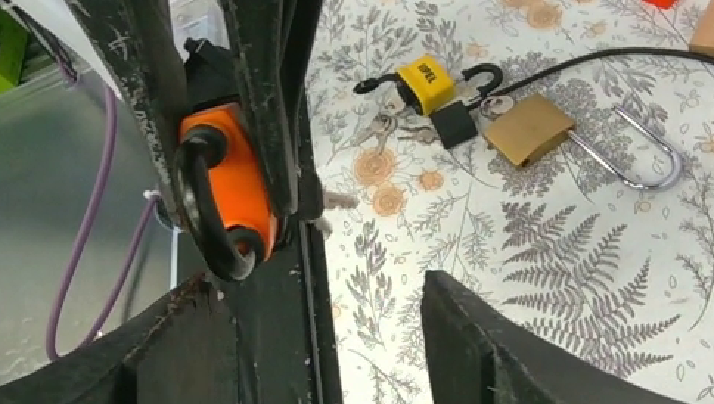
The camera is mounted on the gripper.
In terms of distance to the camera, between the padlock at (226, 174) and the surface at (174, 336) the larger belongs to the padlock at (226, 174).
In terms of distance to the camera, between the surface at (152, 84) and the surface at (456, 22) the larger belongs to the surface at (456, 22).
In terms of distance to the camera, between the surface at (478, 46) and the surface at (462, 339) the larger belongs to the surface at (478, 46).
In terms of distance to the camera, between the surface at (27, 106) and the surface at (137, 78) the larger belongs to the surface at (27, 106).
The actual distance between the surface at (152, 84) and the padlock at (226, 174) is close to 28mm.
The 3D distance between the surface at (137, 78) and the surface at (478, 46) comes to 484mm.
The distance from the surface at (456, 22) to the surface at (27, 106) is 572mm.
